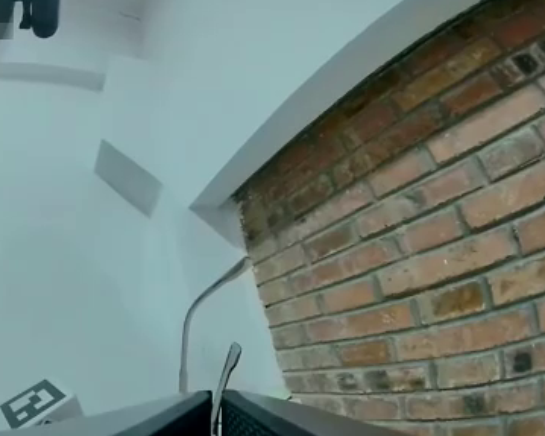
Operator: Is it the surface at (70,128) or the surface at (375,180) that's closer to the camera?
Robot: the surface at (375,180)
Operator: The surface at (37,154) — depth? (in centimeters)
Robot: 50.4 cm
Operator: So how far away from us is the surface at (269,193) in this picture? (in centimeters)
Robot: 63.0 cm
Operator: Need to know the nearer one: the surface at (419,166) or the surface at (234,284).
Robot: the surface at (419,166)
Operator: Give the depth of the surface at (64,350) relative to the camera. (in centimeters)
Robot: 31.0 cm
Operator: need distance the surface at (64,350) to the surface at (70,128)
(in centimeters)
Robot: 73.0 cm
